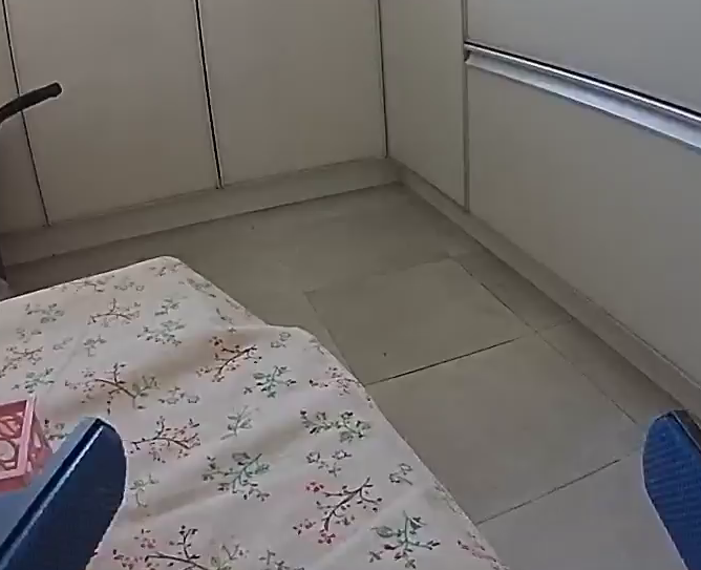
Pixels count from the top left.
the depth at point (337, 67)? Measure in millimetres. About 1397 millimetres
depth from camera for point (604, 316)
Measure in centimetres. About 94 centimetres
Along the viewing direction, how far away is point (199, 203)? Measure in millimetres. About 1448 millimetres
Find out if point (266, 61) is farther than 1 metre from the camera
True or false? True
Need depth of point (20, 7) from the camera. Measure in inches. About 43 inches
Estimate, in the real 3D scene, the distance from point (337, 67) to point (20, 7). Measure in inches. About 28 inches
